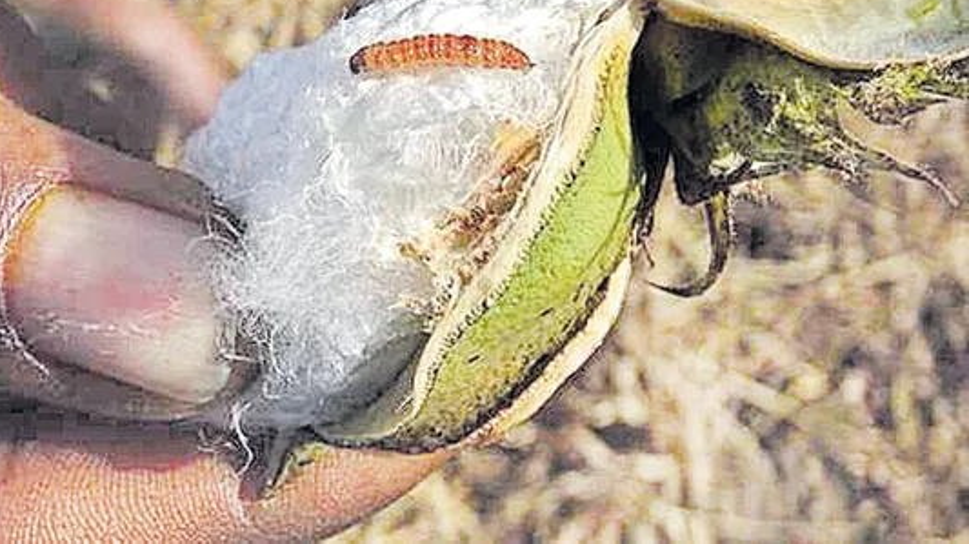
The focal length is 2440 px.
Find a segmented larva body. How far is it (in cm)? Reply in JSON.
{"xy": [437, 55], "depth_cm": 17.5}
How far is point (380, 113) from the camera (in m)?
0.178
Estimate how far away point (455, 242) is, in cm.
17.6
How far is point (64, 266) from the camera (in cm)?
19.8
